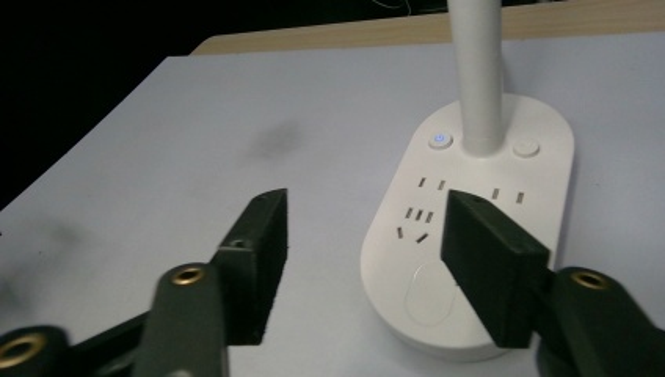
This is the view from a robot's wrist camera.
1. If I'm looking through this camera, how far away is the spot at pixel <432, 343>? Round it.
6 in
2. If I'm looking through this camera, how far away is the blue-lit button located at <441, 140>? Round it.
9 in
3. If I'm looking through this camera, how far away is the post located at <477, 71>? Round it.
7 in
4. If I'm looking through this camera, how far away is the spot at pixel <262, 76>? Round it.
18 in
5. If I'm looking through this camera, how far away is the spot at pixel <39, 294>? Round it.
14 in
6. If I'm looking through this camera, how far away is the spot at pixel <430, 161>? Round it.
9 in
